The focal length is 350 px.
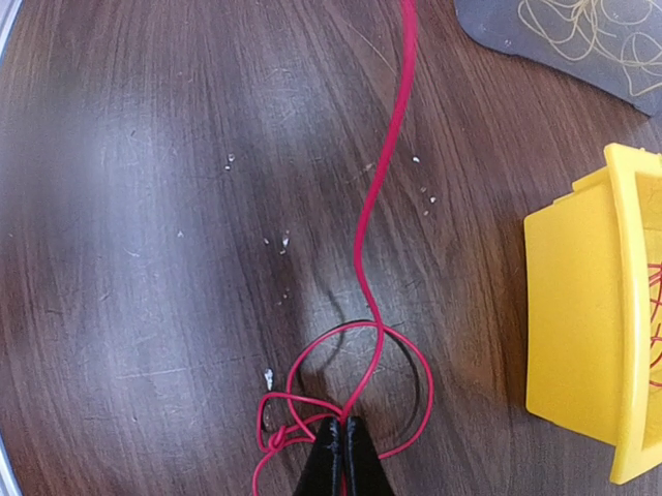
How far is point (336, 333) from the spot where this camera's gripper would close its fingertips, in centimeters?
6.1

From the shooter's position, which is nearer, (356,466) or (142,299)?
(356,466)

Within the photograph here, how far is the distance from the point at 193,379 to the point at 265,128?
0.406ft

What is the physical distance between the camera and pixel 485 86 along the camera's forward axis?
18.1cm

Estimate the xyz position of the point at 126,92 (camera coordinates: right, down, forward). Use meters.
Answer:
(-0.119, -0.087, 0.162)

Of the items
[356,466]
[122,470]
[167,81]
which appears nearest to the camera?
[356,466]

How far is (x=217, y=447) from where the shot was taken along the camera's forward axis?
0.447 ft

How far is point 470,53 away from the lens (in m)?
0.185

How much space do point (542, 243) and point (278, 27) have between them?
18.6 cm

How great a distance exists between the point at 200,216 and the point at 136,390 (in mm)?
89

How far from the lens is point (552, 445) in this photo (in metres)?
0.148

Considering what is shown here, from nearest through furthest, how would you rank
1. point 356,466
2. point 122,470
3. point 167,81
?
point 356,466, point 122,470, point 167,81

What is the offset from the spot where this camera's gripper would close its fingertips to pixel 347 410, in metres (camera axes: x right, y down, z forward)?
(0.003, 0.018, 0.051)

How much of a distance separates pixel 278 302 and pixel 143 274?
66 mm

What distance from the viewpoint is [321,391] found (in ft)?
0.477

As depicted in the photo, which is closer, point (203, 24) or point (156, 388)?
point (156, 388)

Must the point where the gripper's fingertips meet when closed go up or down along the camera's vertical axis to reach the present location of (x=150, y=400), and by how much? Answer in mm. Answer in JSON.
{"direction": "down", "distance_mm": 18}

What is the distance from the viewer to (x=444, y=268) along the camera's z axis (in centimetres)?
16.0

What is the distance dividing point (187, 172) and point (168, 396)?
107 mm

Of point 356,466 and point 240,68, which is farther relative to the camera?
point 240,68

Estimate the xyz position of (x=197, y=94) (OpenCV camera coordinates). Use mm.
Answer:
(-74, -80, 165)

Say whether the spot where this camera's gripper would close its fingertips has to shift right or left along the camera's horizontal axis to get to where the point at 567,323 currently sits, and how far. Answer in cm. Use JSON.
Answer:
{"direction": "right", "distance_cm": 9.7}

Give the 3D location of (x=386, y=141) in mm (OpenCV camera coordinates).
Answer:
(25, -52, 168)

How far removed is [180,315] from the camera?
0.146 metres

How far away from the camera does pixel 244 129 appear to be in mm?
164

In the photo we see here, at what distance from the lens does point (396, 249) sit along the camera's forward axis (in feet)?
0.523

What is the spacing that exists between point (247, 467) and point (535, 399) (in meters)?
0.140
